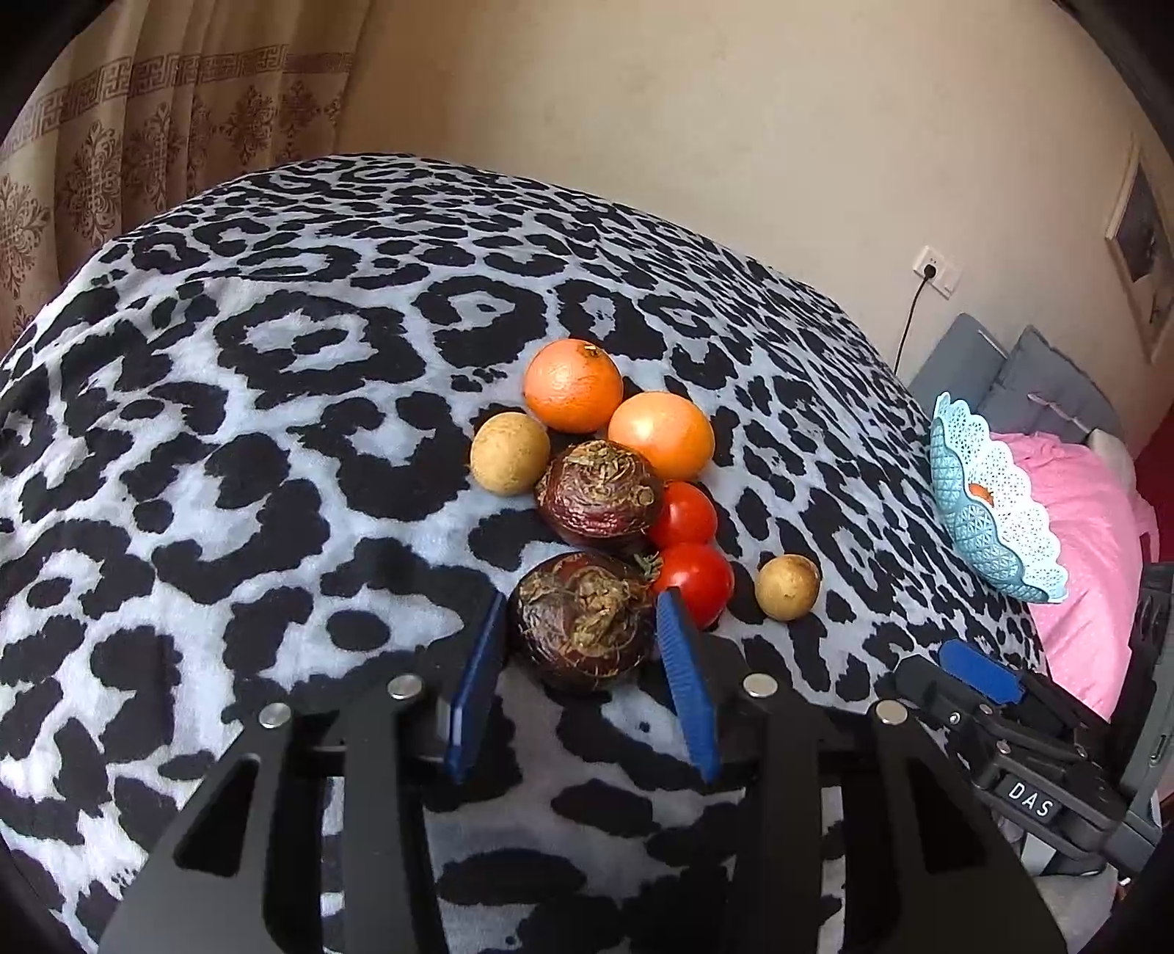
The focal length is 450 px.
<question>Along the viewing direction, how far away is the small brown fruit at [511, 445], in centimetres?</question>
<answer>14.2 centimetres</answer>
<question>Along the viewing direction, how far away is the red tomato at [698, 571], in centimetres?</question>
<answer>13.3 centimetres</answer>
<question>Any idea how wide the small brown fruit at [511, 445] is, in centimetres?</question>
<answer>2.5 centimetres</answer>
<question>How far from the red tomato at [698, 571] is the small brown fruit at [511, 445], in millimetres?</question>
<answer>70 millimetres</answer>
